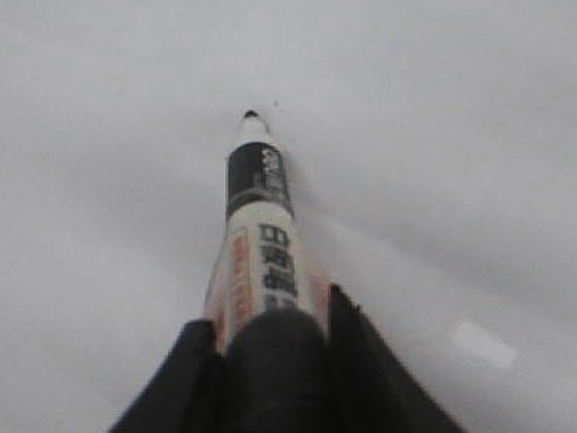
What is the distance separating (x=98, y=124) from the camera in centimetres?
24.6

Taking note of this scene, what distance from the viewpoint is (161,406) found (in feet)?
0.274

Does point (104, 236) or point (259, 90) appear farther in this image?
point (104, 236)

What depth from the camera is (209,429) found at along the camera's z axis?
8.3 centimetres

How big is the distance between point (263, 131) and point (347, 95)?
24 millimetres

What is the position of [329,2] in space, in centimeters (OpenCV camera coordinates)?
(1.0, -5.3, 18.2)

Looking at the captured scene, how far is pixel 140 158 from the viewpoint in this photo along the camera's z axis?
244 mm

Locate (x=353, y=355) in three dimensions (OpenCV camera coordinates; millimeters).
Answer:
(8, 17, 94)

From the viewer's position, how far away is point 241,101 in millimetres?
211

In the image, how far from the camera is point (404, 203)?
199mm

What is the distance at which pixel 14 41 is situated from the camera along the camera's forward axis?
0.248 metres

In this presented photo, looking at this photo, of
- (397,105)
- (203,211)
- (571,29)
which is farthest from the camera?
(203,211)

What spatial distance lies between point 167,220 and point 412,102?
103mm

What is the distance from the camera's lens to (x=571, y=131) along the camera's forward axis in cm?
16.8

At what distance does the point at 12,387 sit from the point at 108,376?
7.2cm

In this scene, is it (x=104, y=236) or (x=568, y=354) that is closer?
(x=568, y=354)

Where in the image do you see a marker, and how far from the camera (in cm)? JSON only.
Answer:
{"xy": [263, 229], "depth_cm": 14.6}
